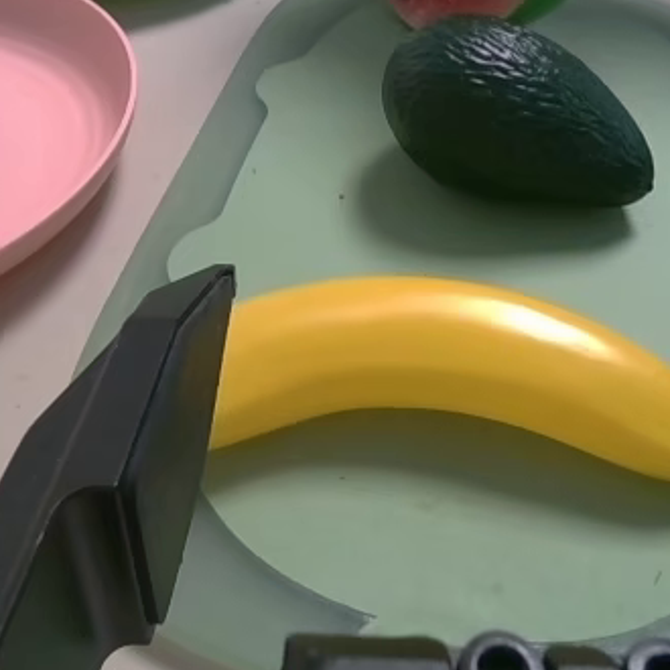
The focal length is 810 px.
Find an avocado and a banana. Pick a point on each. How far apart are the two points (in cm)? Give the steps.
Avocado: at (496, 110), depth ≈ 24.4 cm
Banana: at (356, 344), depth ≈ 18.8 cm
Gap in the image plane ≈ 7.7 cm
Depth gap = 24.4 - 18.8 = 5.6 cm
Distance = √(gap in the image plane² + depth gap²) = √(7.7² + 5.6²) = 9.5 cm
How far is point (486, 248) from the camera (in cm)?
26.1
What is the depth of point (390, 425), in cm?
20.5
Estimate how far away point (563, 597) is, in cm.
17.7
